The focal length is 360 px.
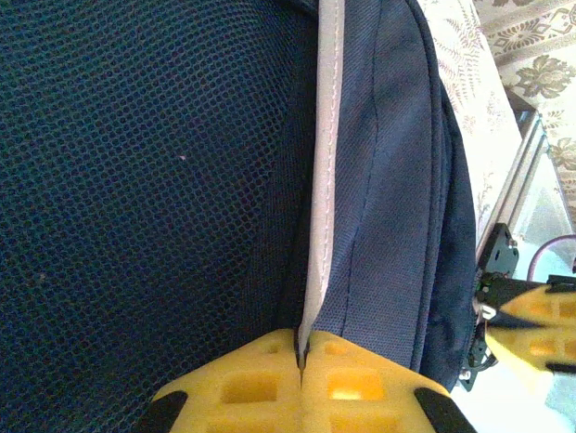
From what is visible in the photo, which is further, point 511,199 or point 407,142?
point 511,199

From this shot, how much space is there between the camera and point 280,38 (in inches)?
4.48

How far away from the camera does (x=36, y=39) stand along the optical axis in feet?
0.268

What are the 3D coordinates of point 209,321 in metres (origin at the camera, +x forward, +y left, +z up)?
(0.092, 0.020, -0.027)

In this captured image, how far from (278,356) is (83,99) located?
0.241 ft

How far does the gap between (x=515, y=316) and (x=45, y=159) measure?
221 mm

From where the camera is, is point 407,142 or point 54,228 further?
point 407,142

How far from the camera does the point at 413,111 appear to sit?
0.464 feet

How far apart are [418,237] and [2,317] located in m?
0.128

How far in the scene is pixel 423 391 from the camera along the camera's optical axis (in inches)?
2.42

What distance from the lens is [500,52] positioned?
0.501 m

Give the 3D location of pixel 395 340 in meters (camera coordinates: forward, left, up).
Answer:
(0.130, -0.039, -0.045)

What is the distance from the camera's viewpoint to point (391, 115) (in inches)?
5.22

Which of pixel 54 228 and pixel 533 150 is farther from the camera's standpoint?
pixel 533 150

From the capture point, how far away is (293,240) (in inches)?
4.12

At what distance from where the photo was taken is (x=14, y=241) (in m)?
0.076

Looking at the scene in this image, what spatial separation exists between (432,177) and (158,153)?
0.351 feet
